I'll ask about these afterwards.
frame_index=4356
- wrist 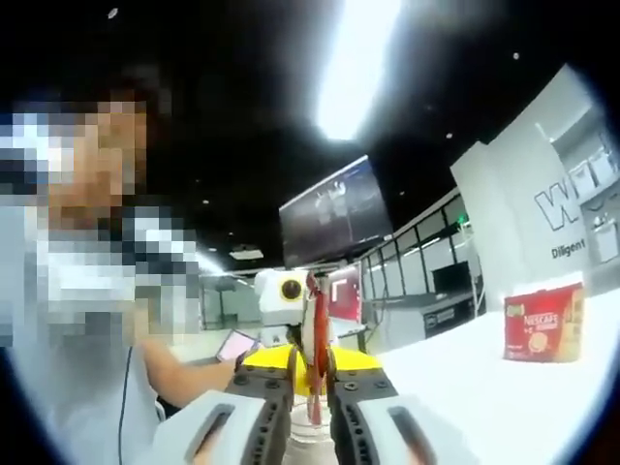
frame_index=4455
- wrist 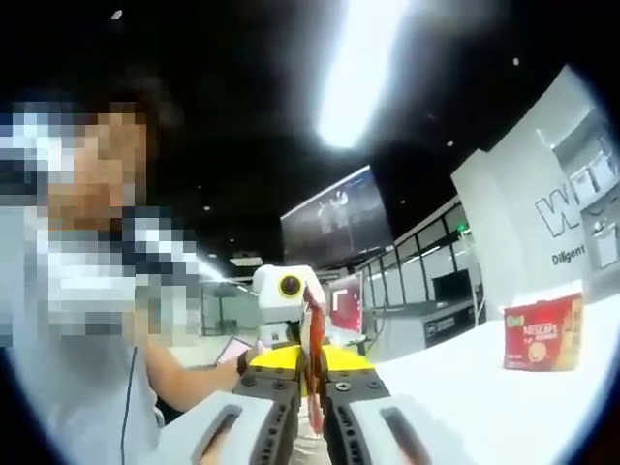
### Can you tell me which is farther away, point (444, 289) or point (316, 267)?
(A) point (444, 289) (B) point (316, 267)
(A) point (444, 289)

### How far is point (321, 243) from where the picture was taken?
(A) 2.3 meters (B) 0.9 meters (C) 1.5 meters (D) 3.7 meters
(B) 0.9 meters

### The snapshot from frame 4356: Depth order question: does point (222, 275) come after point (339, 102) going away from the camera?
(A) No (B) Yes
(B) Yes

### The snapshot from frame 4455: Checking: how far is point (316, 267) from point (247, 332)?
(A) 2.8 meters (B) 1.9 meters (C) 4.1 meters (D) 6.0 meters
(C) 4.1 meters

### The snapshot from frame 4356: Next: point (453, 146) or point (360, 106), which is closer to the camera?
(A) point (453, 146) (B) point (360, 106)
(B) point (360, 106)

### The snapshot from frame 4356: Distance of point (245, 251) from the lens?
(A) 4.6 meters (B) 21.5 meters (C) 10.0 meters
(A) 4.6 meters

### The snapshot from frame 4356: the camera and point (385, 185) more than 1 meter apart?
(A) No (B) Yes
(B) Yes

